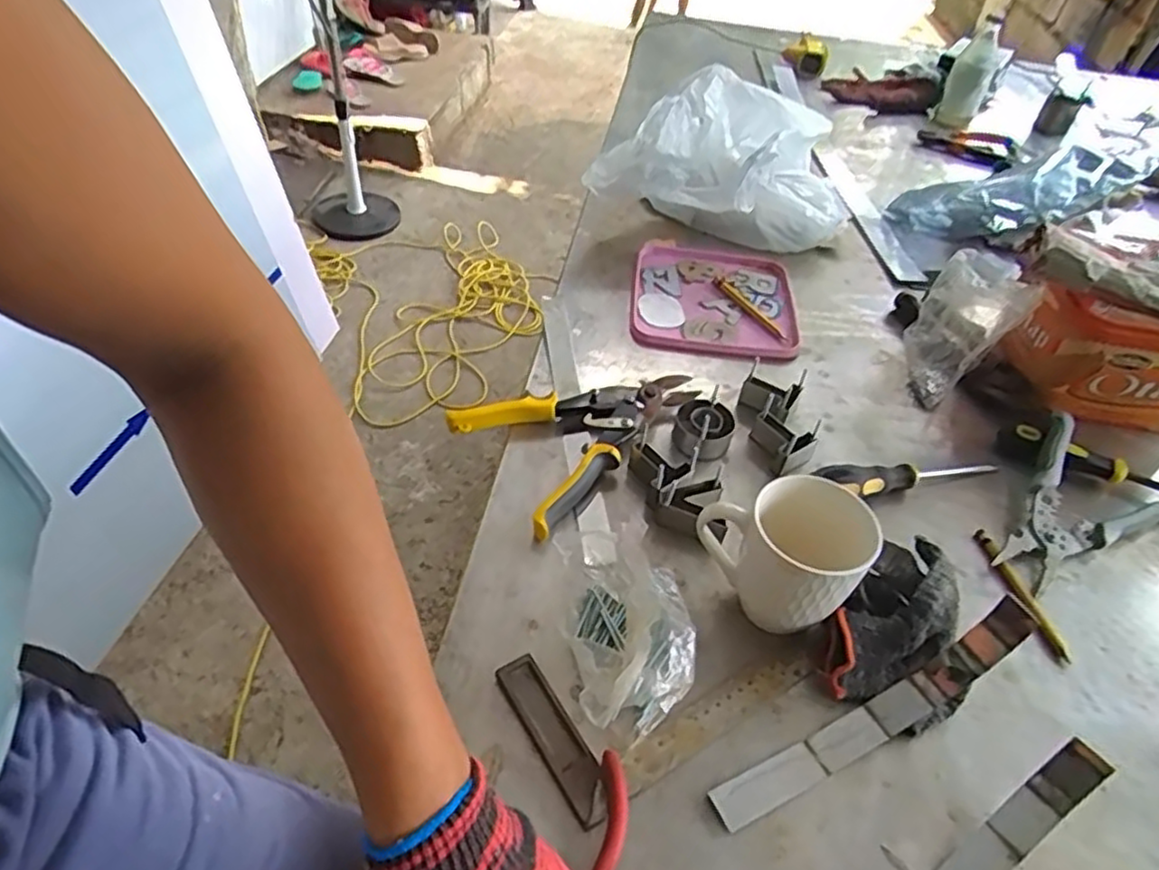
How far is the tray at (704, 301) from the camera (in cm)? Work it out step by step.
Edge pixels: (630, 291), (797, 312)
True span: about 19.8 cm
Apparent span = sqrt((797 - 630)^2 + (312 - 291)^2) = 168 px
Focal length: about 700 px
Depth = focal length * true span / apparent span = 700 * 19.8 / 168 = 82.5 cm
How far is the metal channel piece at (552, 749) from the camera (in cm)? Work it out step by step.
Edge pixels: (510, 661), (604, 820)
True span: about 12.0 cm
Apparent span = sqrt((604 - 510)^2 + (820 - 661)^2) = 185 px
Depth = focal length * true span / apparent span = 700 * 12.0 / 185 = 45.4 cm
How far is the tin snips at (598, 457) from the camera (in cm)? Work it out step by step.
Edge pixels: (532, 518), (700, 390)
True span: about 19.6 cm
Apparent span = sqrt((700 - 532)^2 + (518 - 390)^2) = 211 px
Depth = focal length * true span / apparent span = 700 * 19.6 / 211 = 65.0 cm
